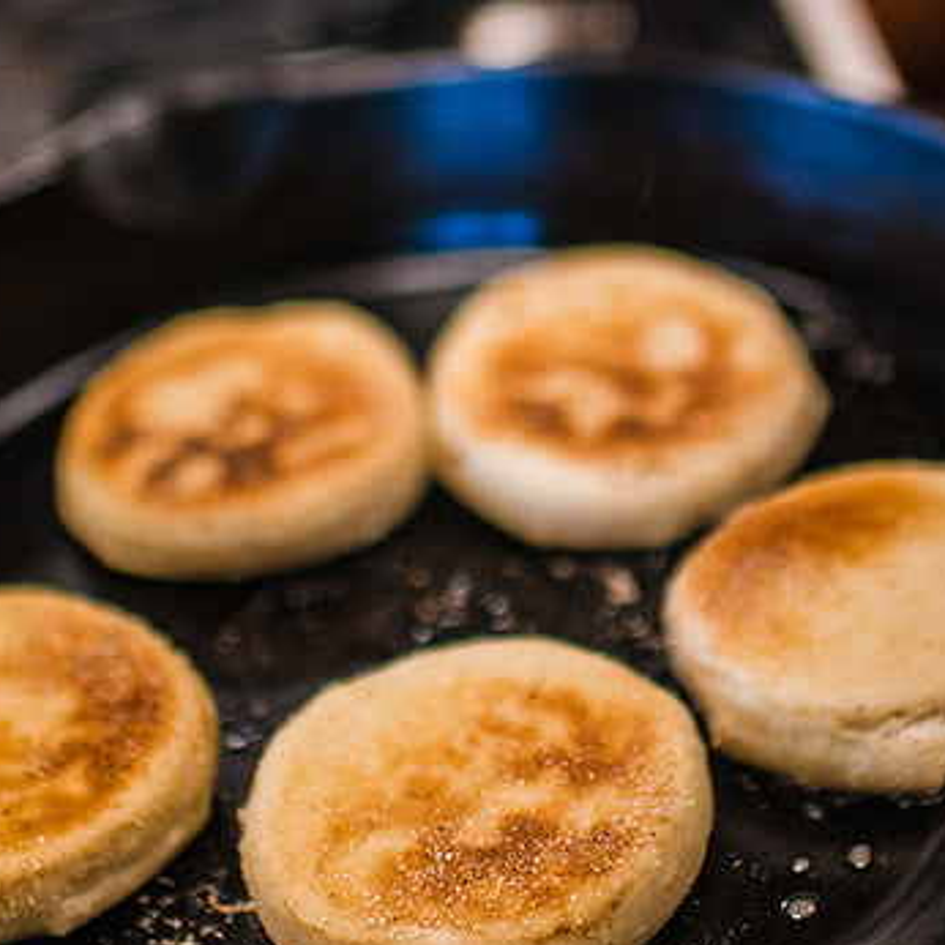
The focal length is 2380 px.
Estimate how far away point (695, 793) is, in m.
0.428
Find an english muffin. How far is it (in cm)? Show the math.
Pixel: (476, 826)
Endpoints: (247, 880), (706, 771)
Span in the image = √((706 - 247)² + (880 - 771)²) = 472 px
True span ≈ 8.4 cm
Depth = focal length × true span / span in the image = 2380 × 8.4 / 472 = 42.4 cm
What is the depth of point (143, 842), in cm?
43.8
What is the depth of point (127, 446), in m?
0.518
